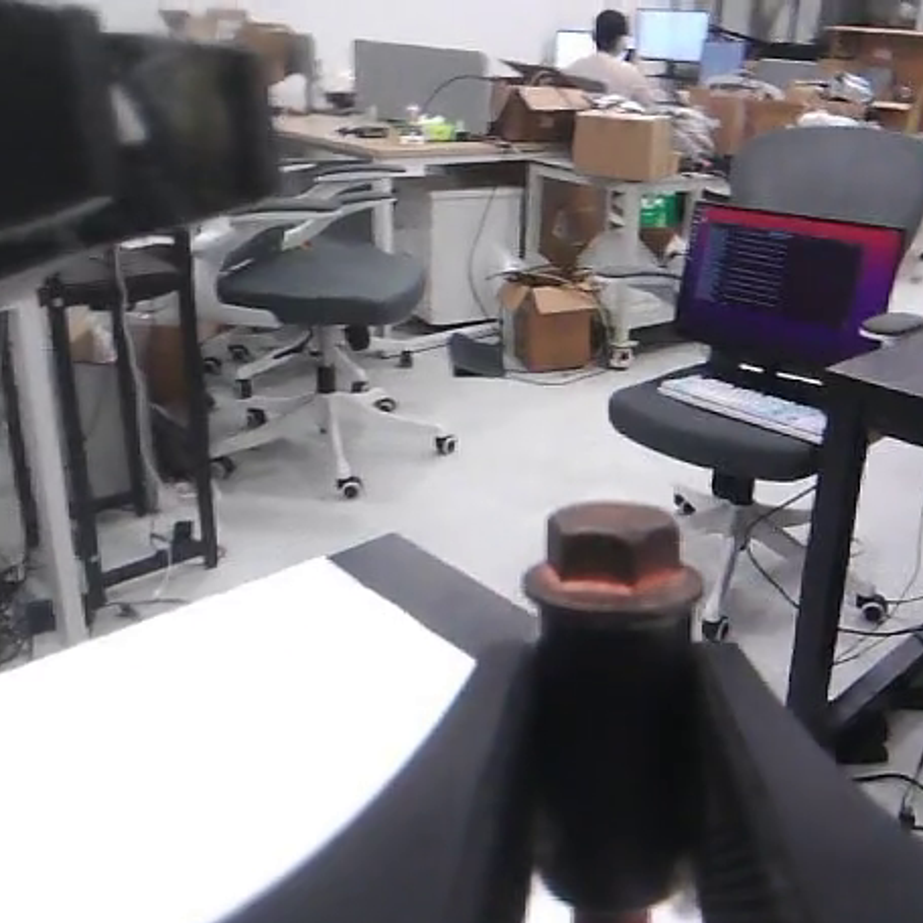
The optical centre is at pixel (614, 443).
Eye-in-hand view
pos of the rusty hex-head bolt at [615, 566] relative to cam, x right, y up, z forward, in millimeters (1, -13, 104)
